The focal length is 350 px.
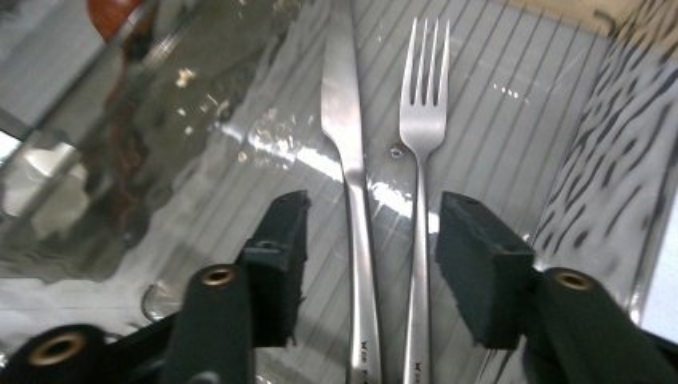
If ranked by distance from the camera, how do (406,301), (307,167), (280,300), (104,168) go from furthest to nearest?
(307,167)
(406,301)
(104,168)
(280,300)

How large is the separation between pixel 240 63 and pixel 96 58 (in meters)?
0.070

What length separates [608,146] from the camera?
0.134m

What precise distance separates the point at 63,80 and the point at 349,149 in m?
0.181

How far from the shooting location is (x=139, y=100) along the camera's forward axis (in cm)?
13.0

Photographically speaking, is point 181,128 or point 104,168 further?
point 181,128

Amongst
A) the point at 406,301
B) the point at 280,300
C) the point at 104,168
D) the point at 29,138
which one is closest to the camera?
the point at 280,300

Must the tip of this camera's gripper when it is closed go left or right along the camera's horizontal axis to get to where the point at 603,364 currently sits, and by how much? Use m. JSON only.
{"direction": "right", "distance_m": 0.028}

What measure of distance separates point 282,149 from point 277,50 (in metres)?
0.060

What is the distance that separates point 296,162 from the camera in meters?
0.180

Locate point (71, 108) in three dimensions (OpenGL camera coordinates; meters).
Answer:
(-0.086, 0.027, -0.110)

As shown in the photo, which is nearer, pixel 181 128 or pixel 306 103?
pixel 181 128

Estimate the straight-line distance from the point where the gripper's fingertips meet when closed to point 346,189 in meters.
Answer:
0.058

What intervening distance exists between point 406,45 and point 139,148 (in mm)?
147

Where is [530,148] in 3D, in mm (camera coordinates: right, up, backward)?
(95, 22, -171)

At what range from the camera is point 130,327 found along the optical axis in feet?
0.528

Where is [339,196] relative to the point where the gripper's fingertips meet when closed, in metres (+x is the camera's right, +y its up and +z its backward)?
(-0.008, 0.005, -0.060)

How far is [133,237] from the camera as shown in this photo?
0.546ft

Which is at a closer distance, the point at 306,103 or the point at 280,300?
the point at 280,300

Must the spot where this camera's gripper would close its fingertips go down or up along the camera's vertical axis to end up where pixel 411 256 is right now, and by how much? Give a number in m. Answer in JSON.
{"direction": "down", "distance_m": 0.023}

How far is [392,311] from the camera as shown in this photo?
0.154 m

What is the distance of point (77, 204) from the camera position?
128mm

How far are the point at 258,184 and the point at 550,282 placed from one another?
0.459 ft

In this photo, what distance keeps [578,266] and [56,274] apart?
198 mm

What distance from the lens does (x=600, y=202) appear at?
121 mm

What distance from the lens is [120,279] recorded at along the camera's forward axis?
6.61 inches

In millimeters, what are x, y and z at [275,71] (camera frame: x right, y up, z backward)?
(-35, 68, -195)
